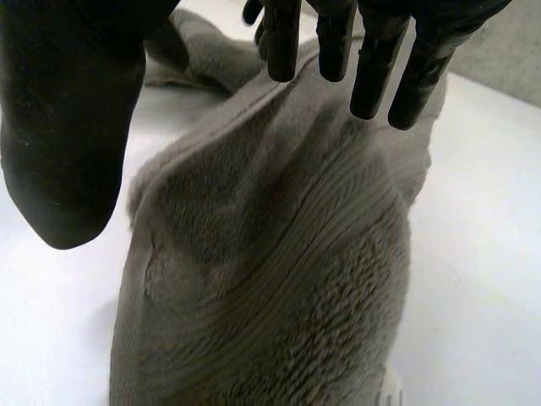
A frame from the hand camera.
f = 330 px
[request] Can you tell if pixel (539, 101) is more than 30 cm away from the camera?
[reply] Yes
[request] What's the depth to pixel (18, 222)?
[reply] 17.2 cm
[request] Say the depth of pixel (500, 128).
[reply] 42.9 cm
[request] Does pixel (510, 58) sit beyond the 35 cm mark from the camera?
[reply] Yes
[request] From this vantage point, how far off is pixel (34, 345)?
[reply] 13.8 cm
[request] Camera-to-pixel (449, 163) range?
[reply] 31.3 cm
